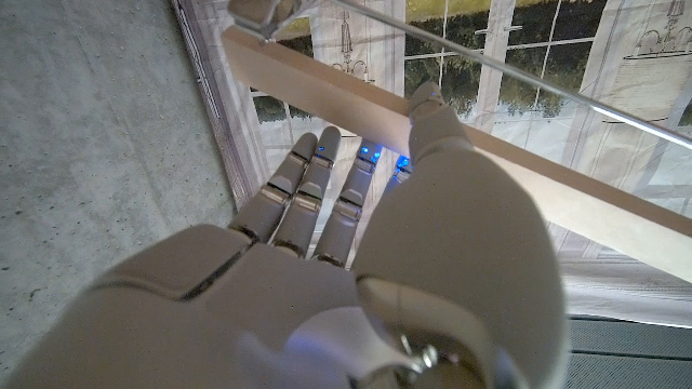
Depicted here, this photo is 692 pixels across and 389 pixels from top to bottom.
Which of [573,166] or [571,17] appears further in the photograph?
[573,166]

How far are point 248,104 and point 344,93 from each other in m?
0.542

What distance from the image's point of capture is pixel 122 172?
45.3cm

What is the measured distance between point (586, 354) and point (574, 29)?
159.8 cm

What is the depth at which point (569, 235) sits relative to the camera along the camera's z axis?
0.619 m

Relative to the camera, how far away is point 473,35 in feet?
1.520

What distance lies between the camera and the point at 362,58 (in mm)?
505

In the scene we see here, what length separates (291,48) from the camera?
20.38 inches

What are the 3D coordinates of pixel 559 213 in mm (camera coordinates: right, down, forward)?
(122, 6, 140)

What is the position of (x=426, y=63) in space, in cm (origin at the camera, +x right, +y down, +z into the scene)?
(15.6, -26.5, 49.4)

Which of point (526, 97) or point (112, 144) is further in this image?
point (526, 97)

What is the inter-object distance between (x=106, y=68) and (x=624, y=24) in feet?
3.020

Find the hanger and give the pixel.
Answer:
(519,174)

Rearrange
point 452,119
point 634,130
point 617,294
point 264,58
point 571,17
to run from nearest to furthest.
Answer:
point 452,119
point 264,58
point 571,17
point 634,130
point 617,294

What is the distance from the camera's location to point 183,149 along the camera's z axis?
0.590 meters

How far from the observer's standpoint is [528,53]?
463mm

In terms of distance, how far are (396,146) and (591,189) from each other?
0.106 metres

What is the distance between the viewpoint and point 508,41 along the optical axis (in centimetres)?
46.1
